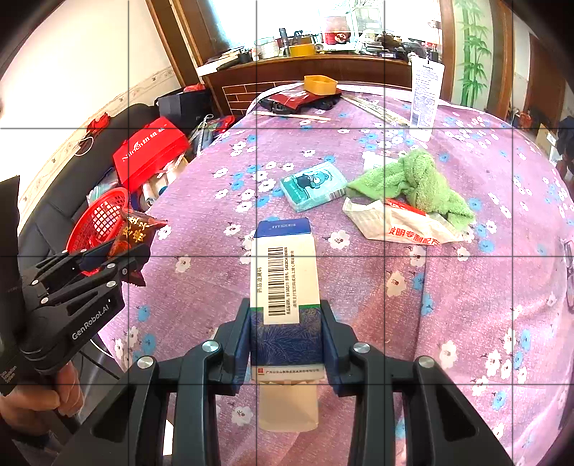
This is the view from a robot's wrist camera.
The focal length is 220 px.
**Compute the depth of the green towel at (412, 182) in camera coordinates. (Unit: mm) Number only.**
207

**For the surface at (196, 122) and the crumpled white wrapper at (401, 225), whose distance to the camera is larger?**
surface at (196, 122)

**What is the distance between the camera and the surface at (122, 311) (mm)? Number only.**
225

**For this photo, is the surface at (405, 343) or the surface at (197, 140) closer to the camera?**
surface at (405, 343)

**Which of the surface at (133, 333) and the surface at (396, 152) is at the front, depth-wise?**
surface at (133, 333)

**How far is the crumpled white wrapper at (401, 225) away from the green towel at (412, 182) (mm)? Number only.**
60

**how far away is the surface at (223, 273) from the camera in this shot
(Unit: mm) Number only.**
238

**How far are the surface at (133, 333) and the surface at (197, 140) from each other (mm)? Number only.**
1019

